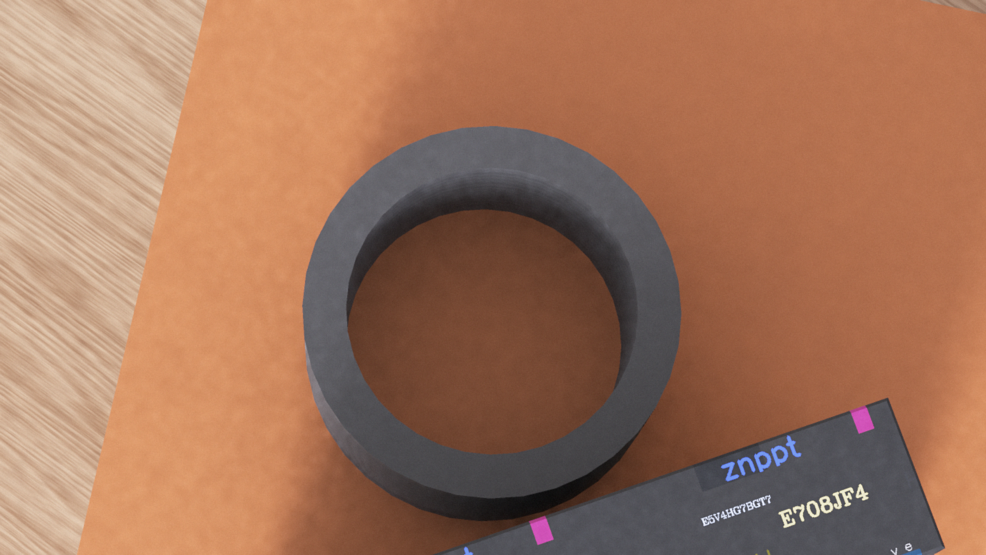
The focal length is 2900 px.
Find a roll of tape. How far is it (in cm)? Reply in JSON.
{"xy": [542, 196], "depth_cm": 78.0}
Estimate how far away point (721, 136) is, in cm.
81.6
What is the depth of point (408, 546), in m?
0.79
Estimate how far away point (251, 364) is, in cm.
79.6
